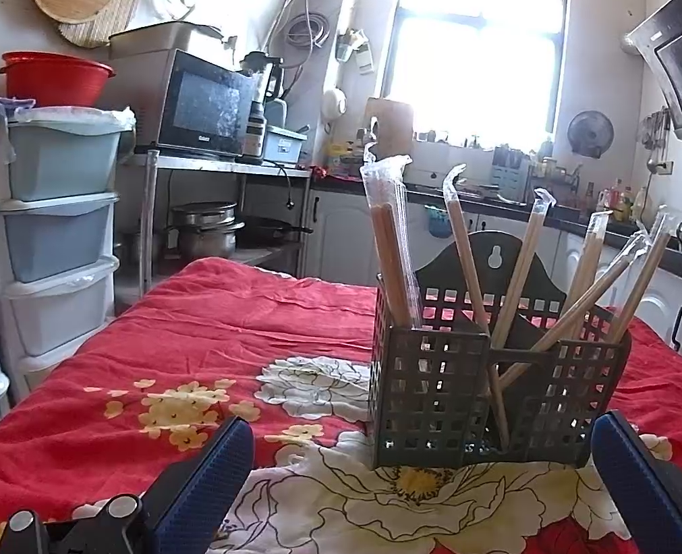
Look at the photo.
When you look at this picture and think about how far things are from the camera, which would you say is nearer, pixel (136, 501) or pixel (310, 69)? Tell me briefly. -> Pretty sure it's pixel (136, 501).
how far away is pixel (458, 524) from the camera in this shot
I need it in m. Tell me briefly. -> Around 0.202 metres.
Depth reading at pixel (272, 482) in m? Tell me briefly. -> The depth is 0.227 metres.
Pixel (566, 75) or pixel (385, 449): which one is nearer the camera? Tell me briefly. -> Pixel (385, 449), I think.
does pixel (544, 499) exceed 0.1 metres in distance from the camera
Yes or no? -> yes
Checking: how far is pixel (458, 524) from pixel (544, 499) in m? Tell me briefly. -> About 0.066 metres apart.
